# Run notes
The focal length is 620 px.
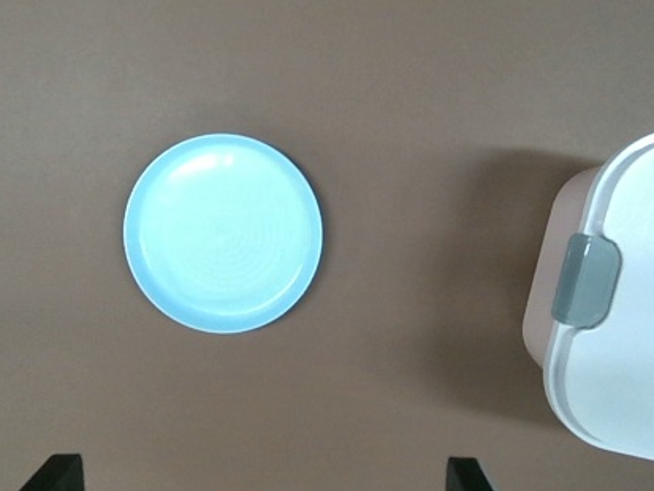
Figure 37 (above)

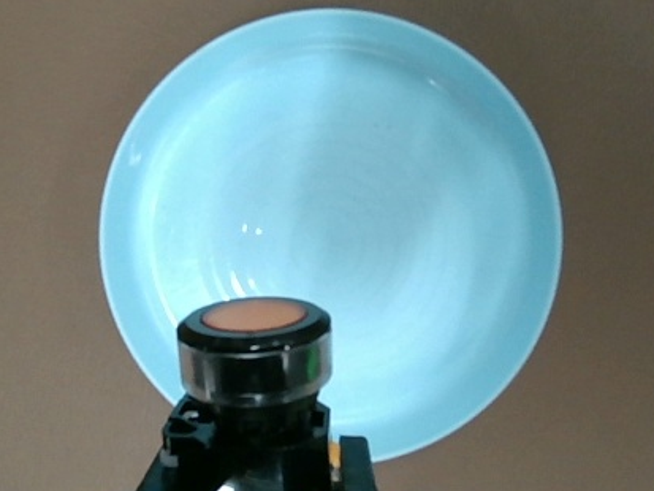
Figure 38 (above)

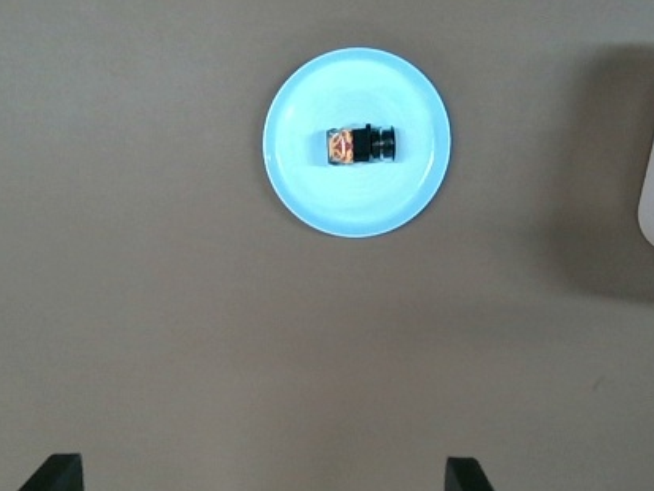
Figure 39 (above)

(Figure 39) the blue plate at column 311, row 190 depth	0.630 m
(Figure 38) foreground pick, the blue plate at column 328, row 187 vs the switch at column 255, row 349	The switch
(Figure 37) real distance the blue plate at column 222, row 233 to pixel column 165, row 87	0.145 m
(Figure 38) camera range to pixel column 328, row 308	0.263 m
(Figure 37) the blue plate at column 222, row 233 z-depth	0.576 m
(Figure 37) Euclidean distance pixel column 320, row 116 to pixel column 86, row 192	0.234 m
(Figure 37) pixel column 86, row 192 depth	0.576 m
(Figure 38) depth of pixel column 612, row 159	0.261 m
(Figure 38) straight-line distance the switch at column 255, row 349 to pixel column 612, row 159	0.196 m
